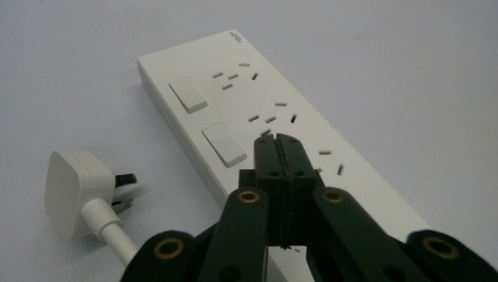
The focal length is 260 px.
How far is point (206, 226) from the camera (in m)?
0.15
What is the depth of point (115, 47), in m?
0.22
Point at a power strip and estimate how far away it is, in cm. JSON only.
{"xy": [227, 101], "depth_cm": 16.9}
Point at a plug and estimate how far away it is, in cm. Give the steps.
Pixel: (81, 180)
Edges: (78, 237), (109, 169)
Size in the image = sqrt((109 - 78)^2 + (237 - 169)^2) = 75 px
True size ≈ 3.3 cm
Distance = focal length * true size / size in the image = 260 * 3.3 / 75 = 11.4 cm
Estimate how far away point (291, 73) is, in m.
0.23
